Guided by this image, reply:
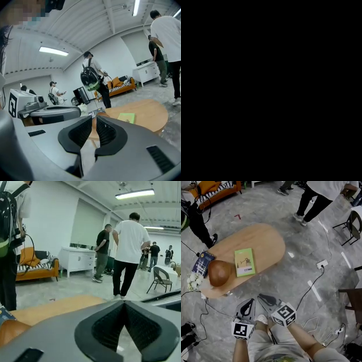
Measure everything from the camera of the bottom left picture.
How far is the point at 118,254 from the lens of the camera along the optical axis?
137.9 centimetres

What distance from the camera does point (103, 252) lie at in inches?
91.74

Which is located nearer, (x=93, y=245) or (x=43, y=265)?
(x=43, y=265)

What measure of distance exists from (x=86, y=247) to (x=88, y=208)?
154.4cm

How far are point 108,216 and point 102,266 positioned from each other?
258.1 centimetres

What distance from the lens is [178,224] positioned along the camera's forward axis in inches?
87.75

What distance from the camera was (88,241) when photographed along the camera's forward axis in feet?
11.192

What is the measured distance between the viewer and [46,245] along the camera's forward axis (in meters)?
2.421

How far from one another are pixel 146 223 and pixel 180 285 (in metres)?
3.607

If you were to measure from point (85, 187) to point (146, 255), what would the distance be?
435.0cm

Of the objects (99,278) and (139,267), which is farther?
(139,267)

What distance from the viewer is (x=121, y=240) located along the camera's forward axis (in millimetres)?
1286

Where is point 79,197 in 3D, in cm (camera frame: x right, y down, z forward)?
(-56.1, -240.3, 238.7)

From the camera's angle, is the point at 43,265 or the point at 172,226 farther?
the point at 172,226

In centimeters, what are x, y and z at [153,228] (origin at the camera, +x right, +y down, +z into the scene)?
(359.7, -254.4, 374.6)

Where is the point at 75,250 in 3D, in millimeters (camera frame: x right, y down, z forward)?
(-432, -565, 2437)

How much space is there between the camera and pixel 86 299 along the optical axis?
0.837 metres

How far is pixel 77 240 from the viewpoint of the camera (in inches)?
122.62

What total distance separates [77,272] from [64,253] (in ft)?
2.712

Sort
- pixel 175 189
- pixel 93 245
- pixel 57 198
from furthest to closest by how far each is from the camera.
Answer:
pixel 93 245 > pixel 57 198 > pixel 175 189

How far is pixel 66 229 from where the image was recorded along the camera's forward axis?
260.6cm

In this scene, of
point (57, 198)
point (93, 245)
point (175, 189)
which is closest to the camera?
point (175, 189)

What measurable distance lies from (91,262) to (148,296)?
2053 millimetres
